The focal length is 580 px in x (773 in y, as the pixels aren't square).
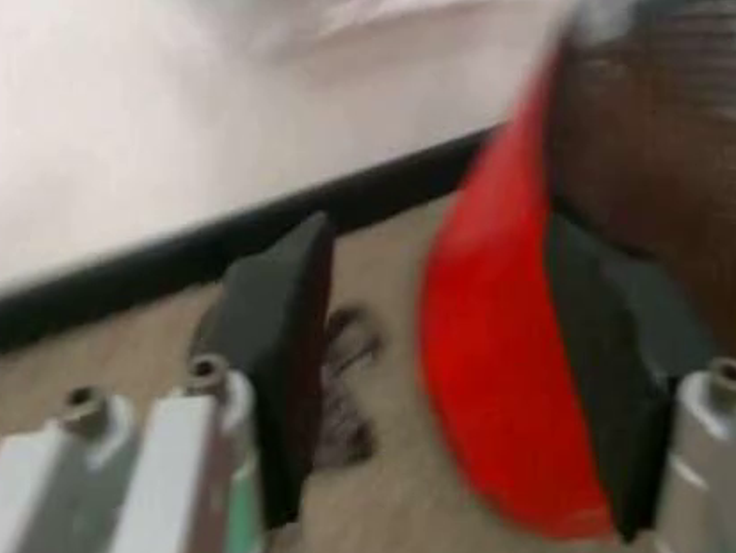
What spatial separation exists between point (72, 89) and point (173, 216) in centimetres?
11.2

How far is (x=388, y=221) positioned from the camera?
571 millimetres

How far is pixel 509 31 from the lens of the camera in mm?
520

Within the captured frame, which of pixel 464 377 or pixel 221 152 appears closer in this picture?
pixel 464 377

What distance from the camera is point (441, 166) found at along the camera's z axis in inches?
22.58

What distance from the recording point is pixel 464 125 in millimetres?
562

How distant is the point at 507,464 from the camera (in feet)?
1.015

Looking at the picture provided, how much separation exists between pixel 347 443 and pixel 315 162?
0.613 feet

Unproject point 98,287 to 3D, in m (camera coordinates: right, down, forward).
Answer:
(-0.221, 0.006, 0.487)

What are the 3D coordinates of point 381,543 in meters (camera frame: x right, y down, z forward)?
(0.010, 0.139, 0.407)

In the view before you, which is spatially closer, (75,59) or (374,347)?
(75,59)

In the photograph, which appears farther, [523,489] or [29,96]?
[29,96]

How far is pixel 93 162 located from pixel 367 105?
8.59 inches

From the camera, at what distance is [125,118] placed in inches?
16.66

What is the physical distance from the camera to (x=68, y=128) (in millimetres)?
412

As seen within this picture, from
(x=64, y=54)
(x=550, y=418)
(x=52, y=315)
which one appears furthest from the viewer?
(x=52, y=315)

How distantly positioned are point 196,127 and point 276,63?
7.2cm

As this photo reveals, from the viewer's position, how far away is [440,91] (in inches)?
20.75

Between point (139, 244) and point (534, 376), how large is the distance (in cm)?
35.0

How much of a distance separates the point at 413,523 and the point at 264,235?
0.232 metres

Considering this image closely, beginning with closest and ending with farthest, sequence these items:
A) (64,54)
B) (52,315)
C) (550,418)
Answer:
(550,418) → (64,54) → (52,315)

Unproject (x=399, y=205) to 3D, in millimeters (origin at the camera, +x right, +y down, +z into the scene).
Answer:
(33, -53, 574)

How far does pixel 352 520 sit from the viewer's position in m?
0.415
